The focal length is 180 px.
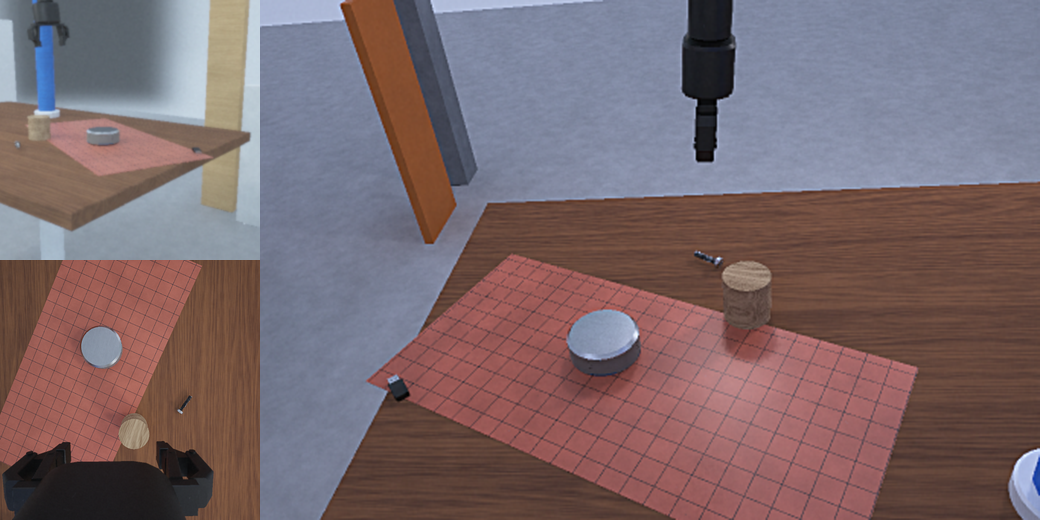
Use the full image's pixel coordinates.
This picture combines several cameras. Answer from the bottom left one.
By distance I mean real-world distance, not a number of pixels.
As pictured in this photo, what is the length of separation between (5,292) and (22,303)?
0.154 feet

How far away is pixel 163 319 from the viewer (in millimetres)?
379

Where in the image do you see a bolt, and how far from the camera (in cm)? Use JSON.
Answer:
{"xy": [184, 404], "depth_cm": 37.7}

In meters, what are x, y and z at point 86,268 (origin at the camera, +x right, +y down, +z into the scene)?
(-0.094, -0.262, 0.379)

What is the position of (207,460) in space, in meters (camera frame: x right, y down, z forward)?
(0.172, 0.156, 0.391)

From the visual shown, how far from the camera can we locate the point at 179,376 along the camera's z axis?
385 mm

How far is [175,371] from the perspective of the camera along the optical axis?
15.13 inches

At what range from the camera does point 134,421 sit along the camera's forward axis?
331mm

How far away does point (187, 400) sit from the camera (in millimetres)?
376

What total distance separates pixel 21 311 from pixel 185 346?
368mm

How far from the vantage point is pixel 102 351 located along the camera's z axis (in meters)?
0.35

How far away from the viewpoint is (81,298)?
1.255 feet

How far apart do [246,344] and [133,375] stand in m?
0.25

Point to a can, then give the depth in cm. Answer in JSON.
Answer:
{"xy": [101, 347], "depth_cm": 35.1}

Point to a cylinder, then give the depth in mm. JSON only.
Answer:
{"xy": [133, 431], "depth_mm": 332}

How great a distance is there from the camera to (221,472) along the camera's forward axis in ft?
1.28
